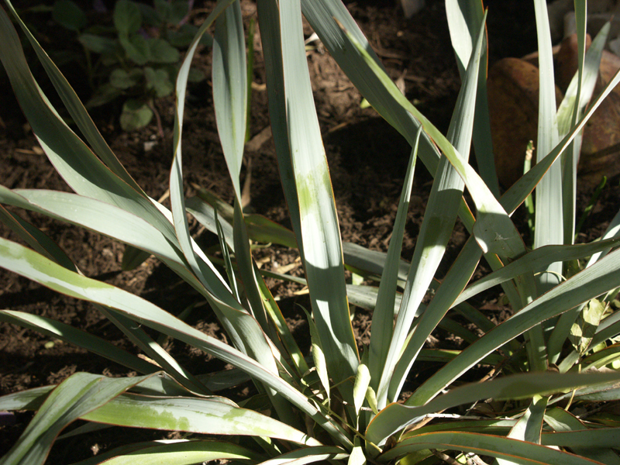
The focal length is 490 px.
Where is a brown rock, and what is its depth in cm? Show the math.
Pixel: (513, 114)
Endpoints: (507, 187), (516, 58)
Size in the image = √((516 - 507)² + (187 - 58)²) = 129 px
Actual size ≈ 18.2 cm
Distance from the camera = focal length · actual size / size in the image = 490 · 18.2 / 129 = 69.1 cm
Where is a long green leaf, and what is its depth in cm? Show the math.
Pixel: (432, 229)
Endpoints: (383, 405), (482, 21)
Size in the image = √((482 - 383)² + (405 - 21)²) = 397 px
Actual size ≈ 33.4 cm
Distance from the camera = focal length · actual size / size in the image = 490 · 33.4 / 397 = 41.2 cm
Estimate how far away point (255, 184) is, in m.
0.744
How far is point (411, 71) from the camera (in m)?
0.864
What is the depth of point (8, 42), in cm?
34.7
